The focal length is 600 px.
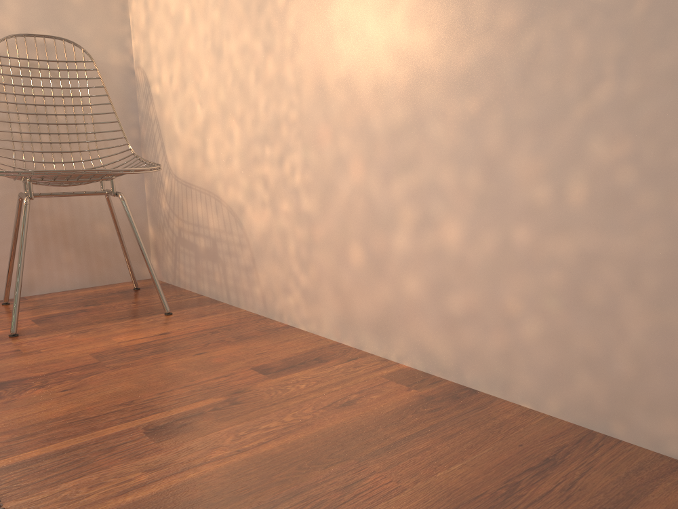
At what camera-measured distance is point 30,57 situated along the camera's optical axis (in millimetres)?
2150

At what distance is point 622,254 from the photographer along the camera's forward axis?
103cm

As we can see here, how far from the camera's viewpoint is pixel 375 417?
45.5 inches

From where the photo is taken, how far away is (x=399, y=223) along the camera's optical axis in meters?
1.41

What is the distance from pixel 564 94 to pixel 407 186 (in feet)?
1.32

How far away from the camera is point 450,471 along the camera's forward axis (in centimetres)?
95

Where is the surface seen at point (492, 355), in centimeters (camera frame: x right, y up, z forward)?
(32, -21, 125)

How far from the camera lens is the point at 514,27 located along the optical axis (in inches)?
45.1

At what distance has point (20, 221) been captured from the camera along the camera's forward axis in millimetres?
2014

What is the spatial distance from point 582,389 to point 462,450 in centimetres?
27

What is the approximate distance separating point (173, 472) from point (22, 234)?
43.7 inches

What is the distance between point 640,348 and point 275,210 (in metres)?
1.08

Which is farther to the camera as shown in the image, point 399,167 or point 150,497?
point 399,167

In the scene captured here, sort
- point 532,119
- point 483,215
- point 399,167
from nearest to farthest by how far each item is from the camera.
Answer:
point 532,119 → point 483,215 → point 399,167

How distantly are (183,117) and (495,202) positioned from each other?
4.33 ft

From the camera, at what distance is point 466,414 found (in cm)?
116

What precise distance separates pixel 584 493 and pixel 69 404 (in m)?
1.00

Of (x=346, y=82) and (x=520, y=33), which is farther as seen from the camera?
(x=346, y=82)

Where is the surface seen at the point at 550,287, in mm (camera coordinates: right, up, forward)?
(399, -63, 1134)

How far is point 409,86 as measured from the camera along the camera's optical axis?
135cm

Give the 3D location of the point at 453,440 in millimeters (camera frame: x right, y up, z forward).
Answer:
(207, -335, 1054)

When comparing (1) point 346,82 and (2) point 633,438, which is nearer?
(2) point 633,438

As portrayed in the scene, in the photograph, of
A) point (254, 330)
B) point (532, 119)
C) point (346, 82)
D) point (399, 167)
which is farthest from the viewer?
point (254, 330)
